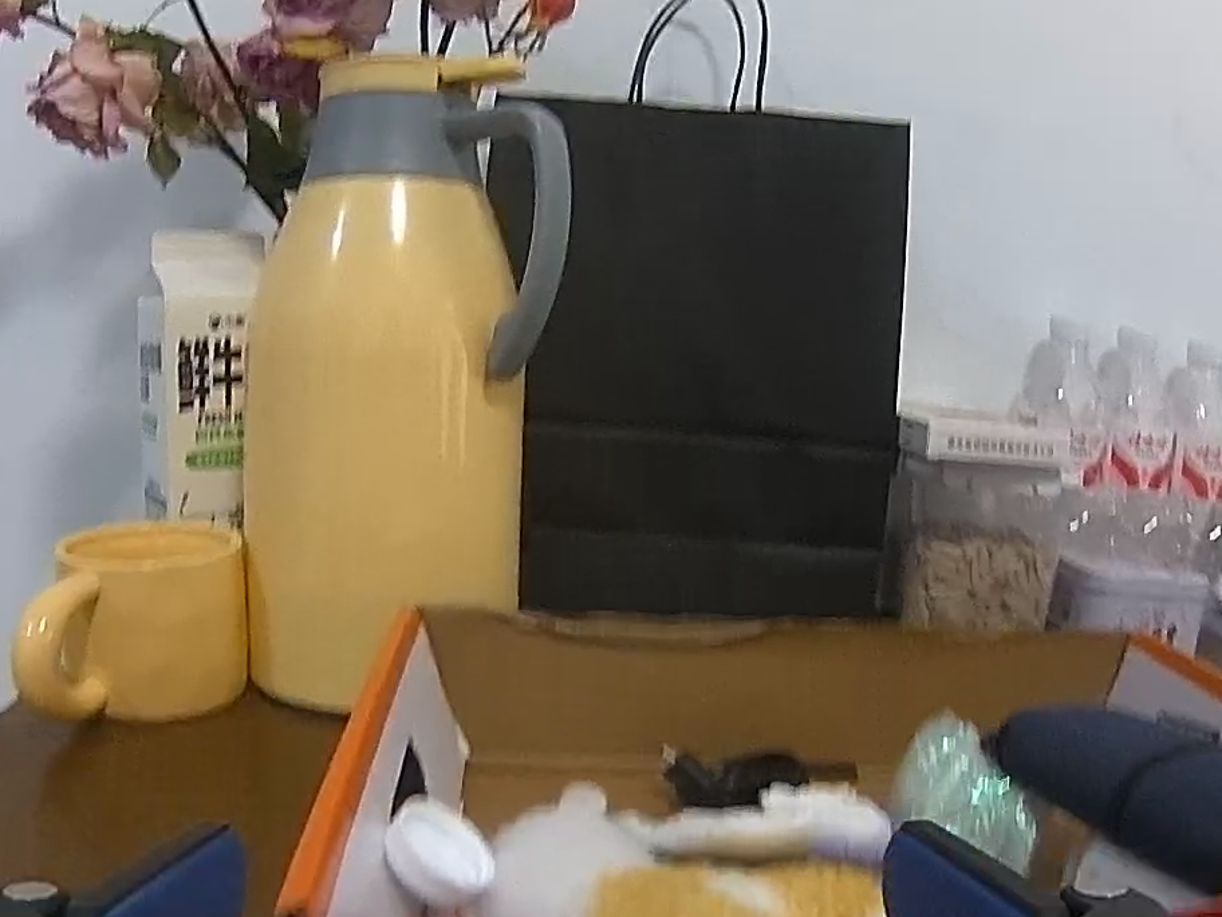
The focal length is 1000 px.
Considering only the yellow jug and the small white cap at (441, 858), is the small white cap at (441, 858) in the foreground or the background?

the foreground

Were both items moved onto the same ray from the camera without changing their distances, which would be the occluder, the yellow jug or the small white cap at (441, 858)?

the small white cap

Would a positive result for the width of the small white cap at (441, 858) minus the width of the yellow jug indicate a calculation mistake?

yes

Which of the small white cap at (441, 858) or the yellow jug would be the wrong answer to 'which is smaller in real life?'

the yellow jug

